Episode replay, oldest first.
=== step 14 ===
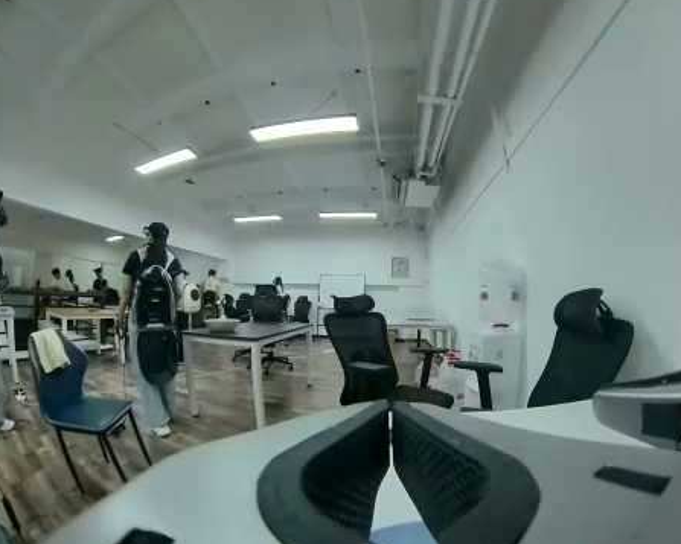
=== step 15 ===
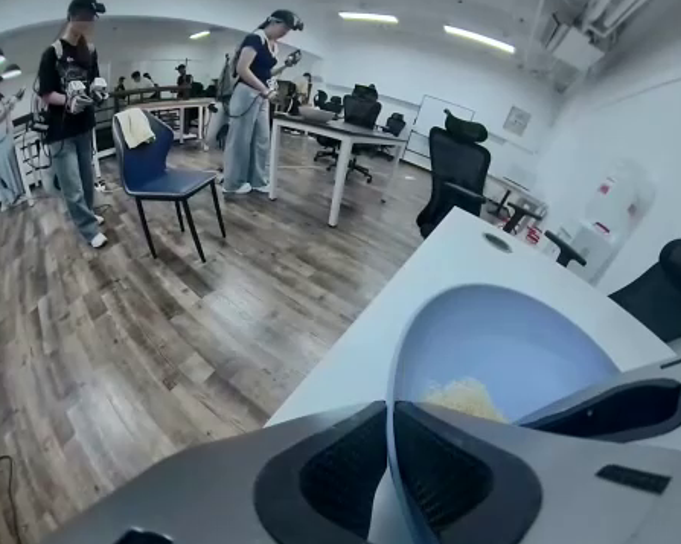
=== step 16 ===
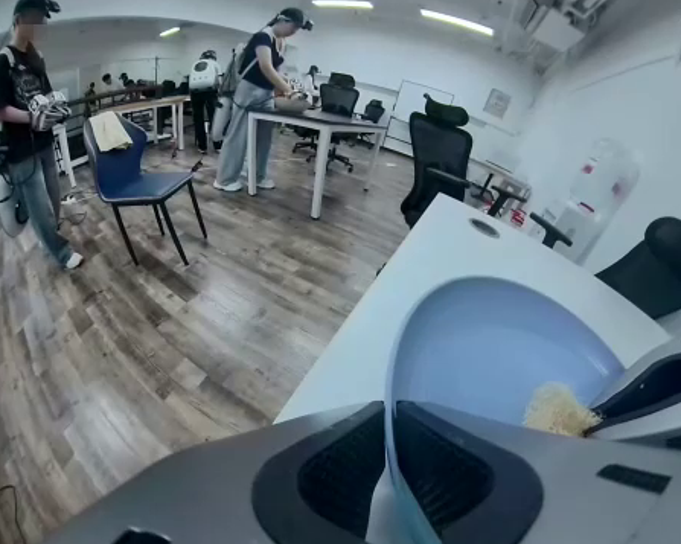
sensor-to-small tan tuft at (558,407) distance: 8 cm.
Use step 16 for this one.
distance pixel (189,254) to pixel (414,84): 523 cm.
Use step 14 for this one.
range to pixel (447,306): 327 cm.
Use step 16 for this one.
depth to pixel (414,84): 400 cm.
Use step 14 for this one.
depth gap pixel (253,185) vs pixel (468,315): 246 cm.
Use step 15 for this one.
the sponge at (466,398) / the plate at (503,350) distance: 8 cm.
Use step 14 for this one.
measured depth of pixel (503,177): 150 cm.
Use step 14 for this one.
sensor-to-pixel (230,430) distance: 153 cm.
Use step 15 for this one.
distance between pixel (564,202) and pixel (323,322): 261 cm.
